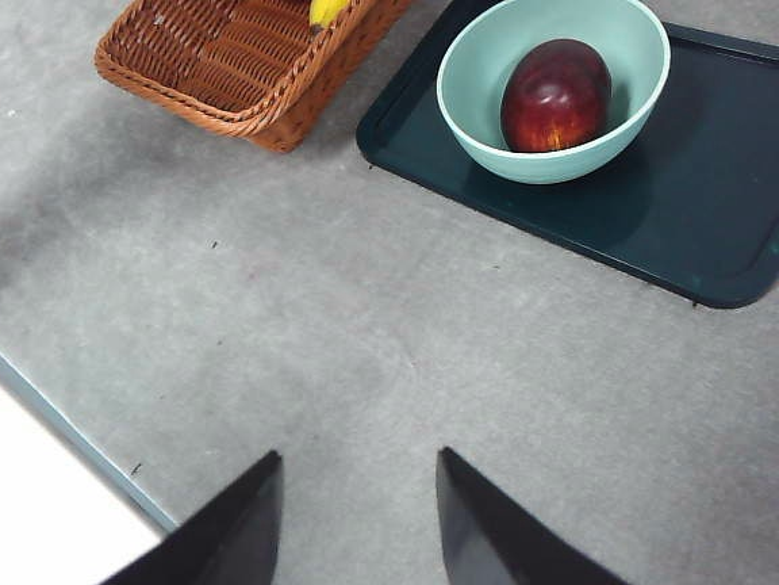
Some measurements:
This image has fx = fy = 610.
Which side of centre, right or left, is the only one the part of the dark tray at column 680, row 213 is present in? right
If you kept only the pixel columns with index above width / 2, would the part of the dark tray at column 680, row 213 still be visible? yes
